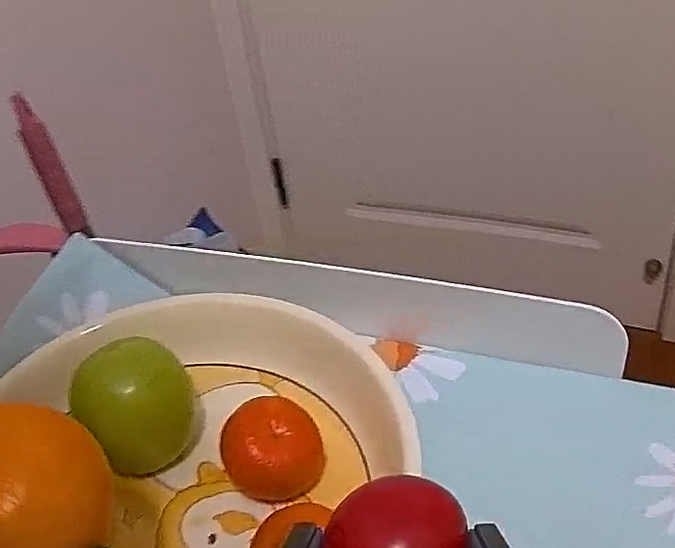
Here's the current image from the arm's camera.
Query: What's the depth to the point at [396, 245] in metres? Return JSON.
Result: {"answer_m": 1.46}
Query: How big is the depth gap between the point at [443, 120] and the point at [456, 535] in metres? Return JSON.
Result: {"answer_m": 1.11}
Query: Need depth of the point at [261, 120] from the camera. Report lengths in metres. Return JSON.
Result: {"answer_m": 1.38}
